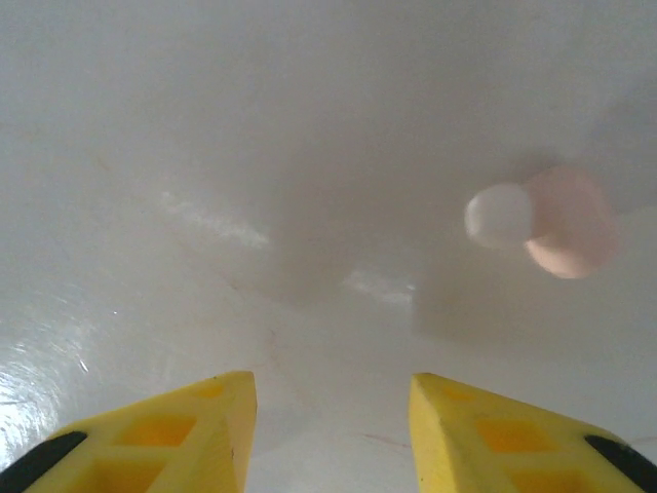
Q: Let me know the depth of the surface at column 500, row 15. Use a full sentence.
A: The image puts the surface at column 500, row 15 at a depth of 6.8cm.
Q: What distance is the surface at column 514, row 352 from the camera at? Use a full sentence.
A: Measured from the camera, the surface at column 514, row 352 is 9.9cm away.
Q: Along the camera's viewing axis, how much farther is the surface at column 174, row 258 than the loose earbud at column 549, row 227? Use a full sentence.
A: The additional distance from the camera to the surface at column 174, row 258, beyond the loose earbud at column 549, row 227, is 2.4cm.
